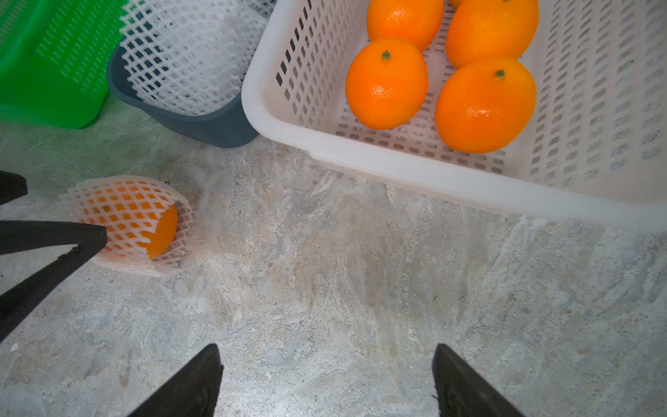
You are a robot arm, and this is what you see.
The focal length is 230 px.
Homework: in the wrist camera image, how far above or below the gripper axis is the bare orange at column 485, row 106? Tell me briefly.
Roughly 80 mm up.
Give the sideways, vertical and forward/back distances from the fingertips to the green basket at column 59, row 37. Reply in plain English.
289 mm to the left, 142 mm up and 247 mm forward, relative to the hand.
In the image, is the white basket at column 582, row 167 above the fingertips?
Yep.
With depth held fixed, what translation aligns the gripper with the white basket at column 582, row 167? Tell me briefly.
Move 189 mm to the right and 44 mm up.
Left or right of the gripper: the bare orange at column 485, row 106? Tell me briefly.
Right, that's it.
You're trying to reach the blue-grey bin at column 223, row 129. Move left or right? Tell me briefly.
left
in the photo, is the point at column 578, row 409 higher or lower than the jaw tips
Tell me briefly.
The point at column 578, row 409 is lower in the photo.
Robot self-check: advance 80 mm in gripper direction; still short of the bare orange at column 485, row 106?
yep
